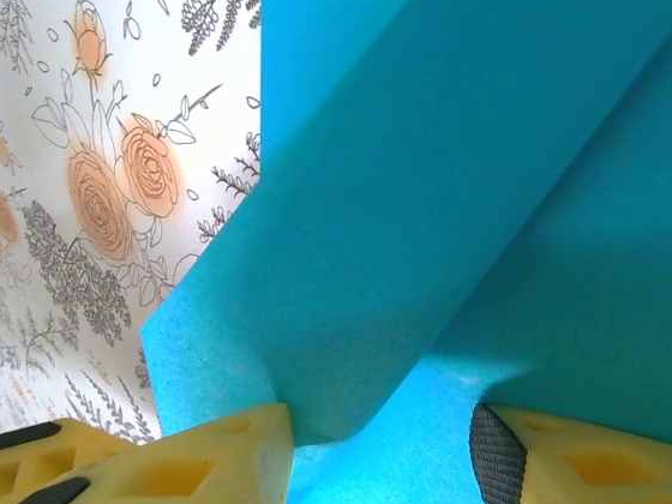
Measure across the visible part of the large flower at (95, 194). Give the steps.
Real span ≈ 3.9 cm
Opposite edges: (81, 151), (118, 260)
Apparent span = sqrt((118 - 81)^2 + (260 - 151)^2) = 115 px
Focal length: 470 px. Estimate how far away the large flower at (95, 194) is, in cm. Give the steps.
Depth = focal length * real span / apparent span = 470 * 3.9 / 115 = 15.9 cm
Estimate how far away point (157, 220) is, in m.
0.140
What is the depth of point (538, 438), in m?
0.073
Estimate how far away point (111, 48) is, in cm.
12.5
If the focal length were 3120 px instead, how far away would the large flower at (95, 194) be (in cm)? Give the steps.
Depth = focal length * real span / apparent span = 3120 * 3.9 / 115 = 105.8 cm
